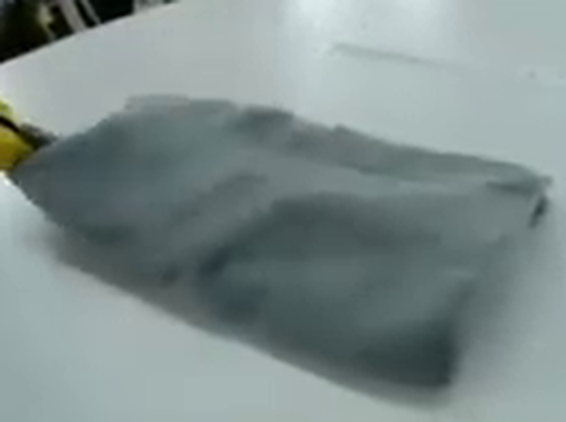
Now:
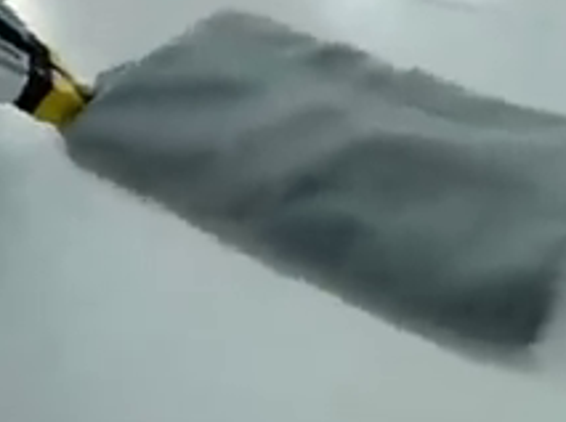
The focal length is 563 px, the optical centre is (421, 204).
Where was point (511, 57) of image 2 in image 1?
[439, 100]
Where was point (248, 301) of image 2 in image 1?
[180, 365]
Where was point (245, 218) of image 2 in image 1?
[177, 287]
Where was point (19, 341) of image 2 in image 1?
out of view
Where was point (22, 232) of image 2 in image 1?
out of view
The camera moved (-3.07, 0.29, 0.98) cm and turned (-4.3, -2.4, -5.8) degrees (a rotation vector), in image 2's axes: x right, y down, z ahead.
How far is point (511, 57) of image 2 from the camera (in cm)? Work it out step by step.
In image 1: (439, 100)
Lens distortion: too large to triangulate
Depth by eye ≈ 47.2 cm
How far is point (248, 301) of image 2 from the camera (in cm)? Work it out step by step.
In image 1: (180, 365)
Lens distortion: too large to triangulate
Depth by eye ≈ 22.5 cm
